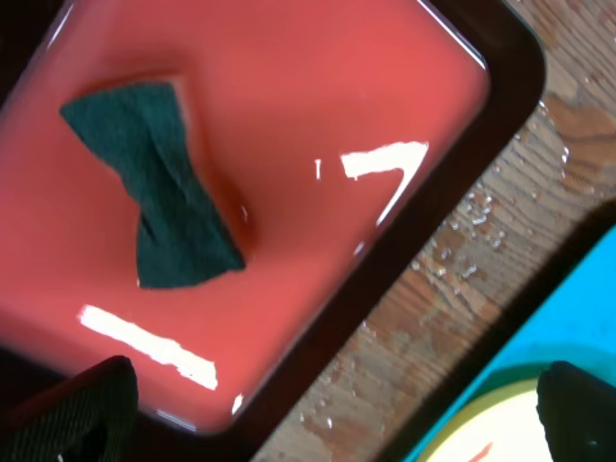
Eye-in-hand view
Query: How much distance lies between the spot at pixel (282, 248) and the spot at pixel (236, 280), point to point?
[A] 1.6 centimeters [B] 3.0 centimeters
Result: [B] 3.0 centimeters
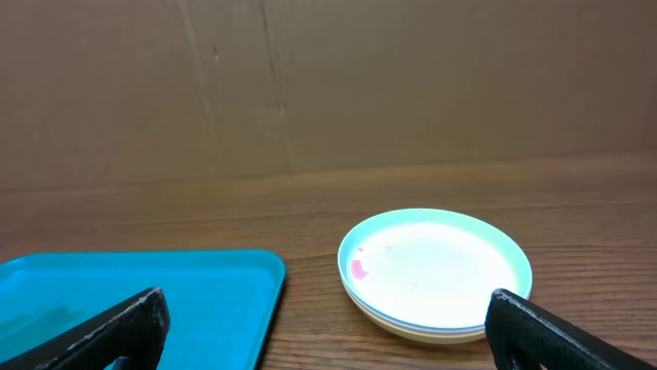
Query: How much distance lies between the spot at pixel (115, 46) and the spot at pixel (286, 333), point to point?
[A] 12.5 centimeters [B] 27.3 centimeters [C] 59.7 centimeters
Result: [C] 59.7 centimeters
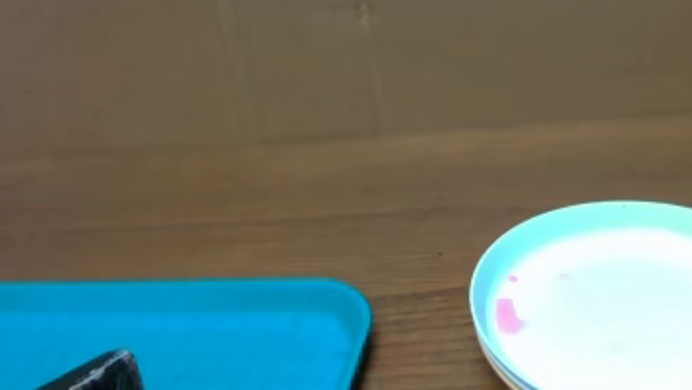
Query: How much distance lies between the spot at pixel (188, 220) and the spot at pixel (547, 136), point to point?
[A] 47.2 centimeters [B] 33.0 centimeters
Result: [B] 33.0 centimeters
